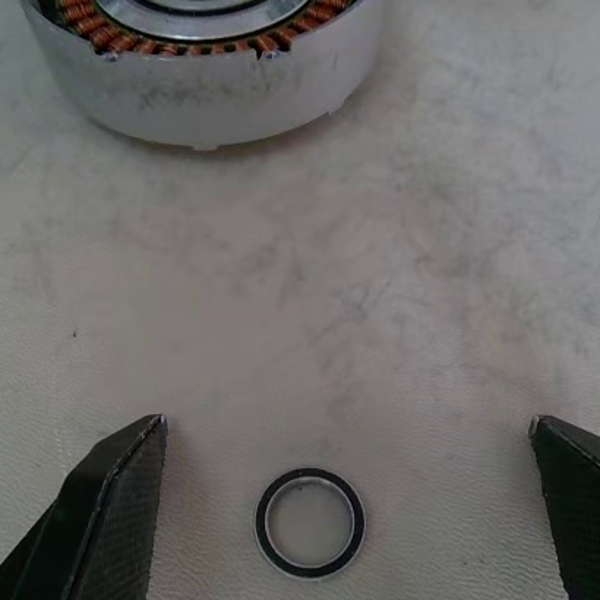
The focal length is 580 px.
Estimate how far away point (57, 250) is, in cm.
13.1
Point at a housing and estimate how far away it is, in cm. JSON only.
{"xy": [208, 60], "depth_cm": 11.6}
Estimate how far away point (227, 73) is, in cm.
11.8
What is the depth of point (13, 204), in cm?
13.6
